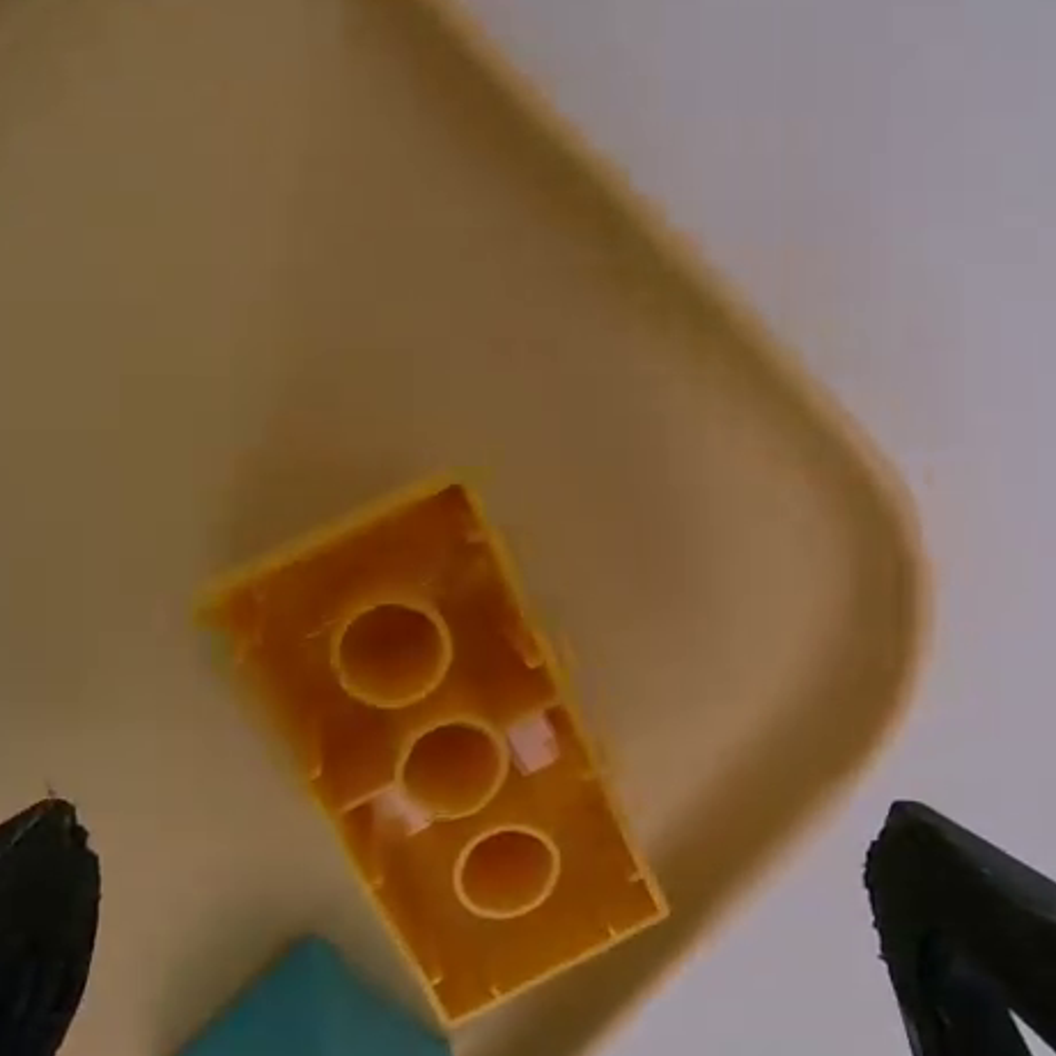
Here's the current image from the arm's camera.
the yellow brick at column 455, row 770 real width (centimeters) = 3.2
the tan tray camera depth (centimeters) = 12.2
